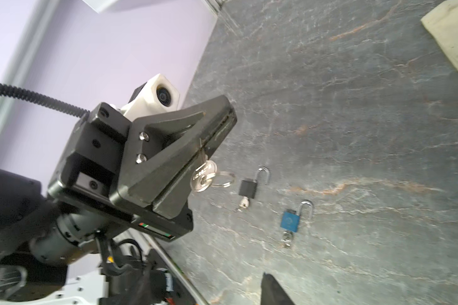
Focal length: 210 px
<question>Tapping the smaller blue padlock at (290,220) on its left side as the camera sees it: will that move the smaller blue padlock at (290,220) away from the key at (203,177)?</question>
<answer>yes</answer>
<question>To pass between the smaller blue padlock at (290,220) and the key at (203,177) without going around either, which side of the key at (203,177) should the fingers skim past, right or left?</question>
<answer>right</answer>
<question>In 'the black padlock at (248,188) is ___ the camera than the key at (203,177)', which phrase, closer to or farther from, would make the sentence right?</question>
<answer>farther from</answer>
